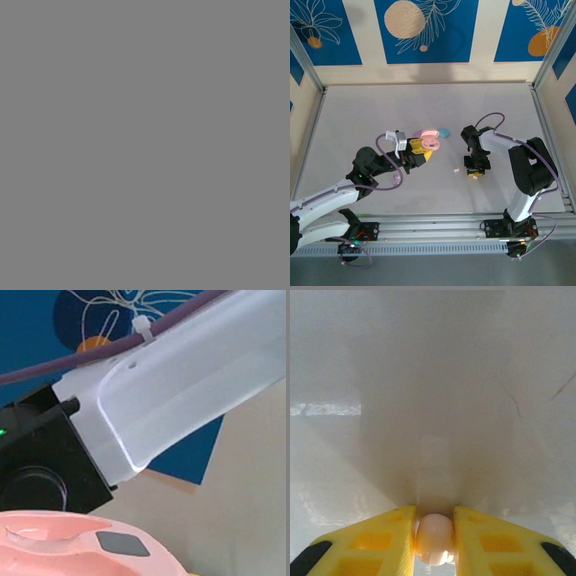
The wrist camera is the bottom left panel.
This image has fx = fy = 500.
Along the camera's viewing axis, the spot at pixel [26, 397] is 11 in out.
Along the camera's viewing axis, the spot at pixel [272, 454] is 28 in out.
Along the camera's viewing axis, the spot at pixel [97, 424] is 10 in out.
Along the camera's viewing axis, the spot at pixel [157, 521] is 29 in out.
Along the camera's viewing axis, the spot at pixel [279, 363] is 11 in out.
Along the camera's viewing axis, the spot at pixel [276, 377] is 11 in out.
